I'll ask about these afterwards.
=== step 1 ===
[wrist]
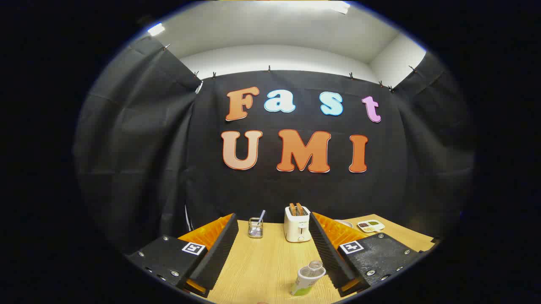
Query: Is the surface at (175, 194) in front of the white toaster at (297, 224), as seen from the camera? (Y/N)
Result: N
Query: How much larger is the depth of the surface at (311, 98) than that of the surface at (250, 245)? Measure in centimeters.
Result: Roughly 43.1 cm
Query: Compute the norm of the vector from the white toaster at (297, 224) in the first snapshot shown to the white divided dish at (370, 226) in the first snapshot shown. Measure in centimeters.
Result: Roughly 48.7 cm
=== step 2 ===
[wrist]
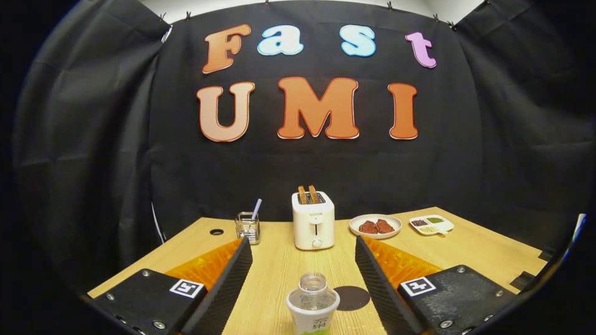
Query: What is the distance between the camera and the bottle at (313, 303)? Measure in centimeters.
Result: Roughly 15.7 cm
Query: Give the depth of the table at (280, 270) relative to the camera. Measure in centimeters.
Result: Roughly 44.2 cm
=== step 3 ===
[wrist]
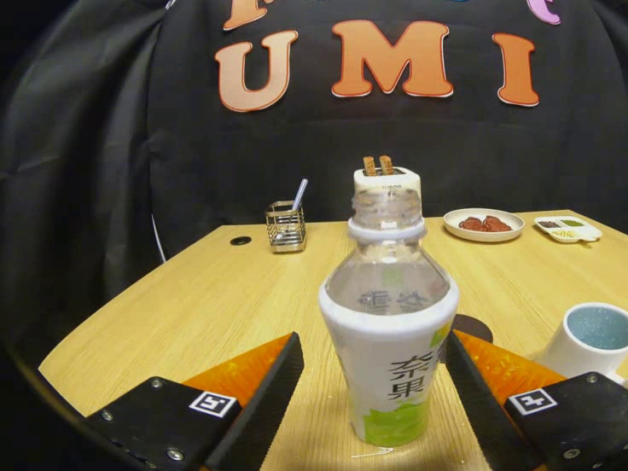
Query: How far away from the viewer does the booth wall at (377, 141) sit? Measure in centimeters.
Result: Roughly 70.0 cm
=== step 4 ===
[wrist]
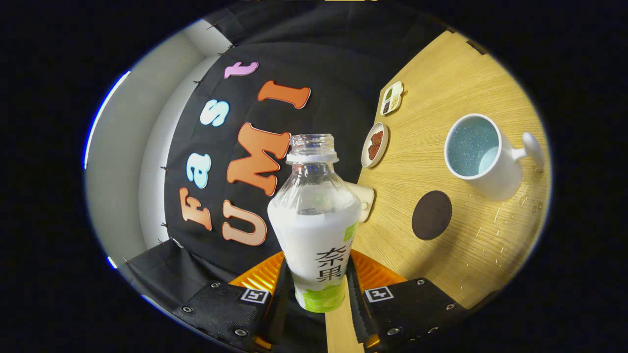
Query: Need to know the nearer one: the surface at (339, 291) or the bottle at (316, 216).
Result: The bottle at (316, 216)
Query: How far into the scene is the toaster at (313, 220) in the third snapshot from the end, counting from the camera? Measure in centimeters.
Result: Roughly 52.8 cm
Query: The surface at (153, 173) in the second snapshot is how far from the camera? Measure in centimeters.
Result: Roughly 81.2 cm
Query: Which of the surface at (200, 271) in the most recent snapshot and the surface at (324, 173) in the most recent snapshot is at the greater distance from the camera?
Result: The surface at (200, 271) in the most recent snapshot
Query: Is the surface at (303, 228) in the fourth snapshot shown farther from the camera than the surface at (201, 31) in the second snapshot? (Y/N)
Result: N
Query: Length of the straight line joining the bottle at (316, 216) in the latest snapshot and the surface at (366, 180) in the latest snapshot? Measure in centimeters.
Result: Roughly 55.2 cm
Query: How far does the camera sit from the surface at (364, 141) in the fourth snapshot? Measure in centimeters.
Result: Roughly 74.2 cm
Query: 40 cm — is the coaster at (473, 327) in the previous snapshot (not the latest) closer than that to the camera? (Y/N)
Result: Y
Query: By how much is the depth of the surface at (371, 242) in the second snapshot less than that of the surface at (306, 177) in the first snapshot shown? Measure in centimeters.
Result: 71.4 cm
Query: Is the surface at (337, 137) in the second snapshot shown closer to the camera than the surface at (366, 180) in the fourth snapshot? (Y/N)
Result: N
